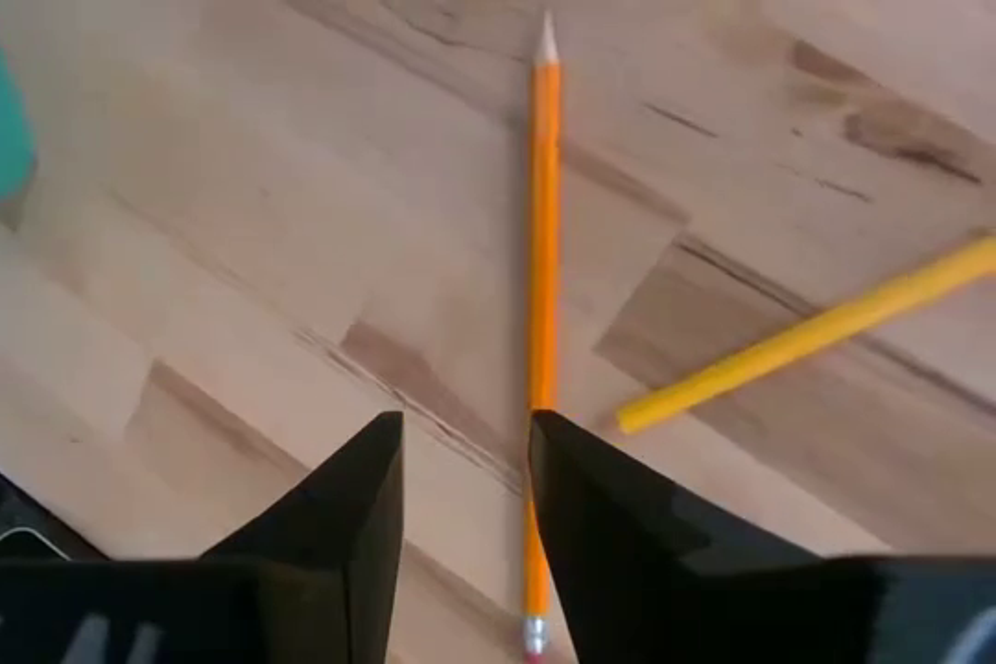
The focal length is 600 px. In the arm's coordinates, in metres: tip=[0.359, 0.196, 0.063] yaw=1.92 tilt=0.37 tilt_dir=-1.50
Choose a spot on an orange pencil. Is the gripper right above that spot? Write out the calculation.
Orange pencil: at (545, 277)
Going straight down, the gripper lands at: (537, 340)
Gap right in the picture ≈ 0.001 m
Gap up in the picture ≈ 0.018 m
Picture right, in the arm's axes = (cos(yaw), sin(yaw)) = (cos(1.92), sin(1.92)) = (-0.342, 0.940)
Picture up, in the arm's axes = (-sin(yaw), cos(yaw)) = (-0.940, -0.342)
Move = gap right × picture right + gap up × picture up = 0.001 × (-0.342, 0.940) + 0.018 × (-0.940, -0.342) = (-0.017, -0.005) m
Goal = tip + move = (0.359, 0.196) + (-0.017, -0.005) = (0.342, 0.191) m
Length of the move = √((-0.017)² + (-0.005)²) = 0.018 m
Lined up (within 0.02 m)? 0.018 < 0.02, so yes
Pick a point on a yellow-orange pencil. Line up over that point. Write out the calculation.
Yellow-orange pencil: at (812, 336)
Going straight down, the gripper lands at: (537, 340)
Gap right in the picture ≈ 0.068 m
Gap up in the picture ≈ 0.006 m
Picture right, in the arm's axes = (cos(yaw), sin(yaw)) = (cos(1.92), sin(1.92)) = (-0.342, 0.940)
Picture up, in the arm's axes = (-sin(yaw), cos(yaw)) = (-0.940, -0.342)
Move = gap right × picture right + gap up × picture up = 0.068 × (-0.342, 0.940) + 0.006 × (-0.940, -0.342) = (-0.029, 0.062) m
Goal = tip + move = (0.359, 0.196) + (-0.029, 0.062) = (0.330, 0.258) m
Length of the move = √((-0.029)² + 0.062²) = 0.068 m
Lined up already (within 0.02 m)? 0.068 ≥ 0.02, so no
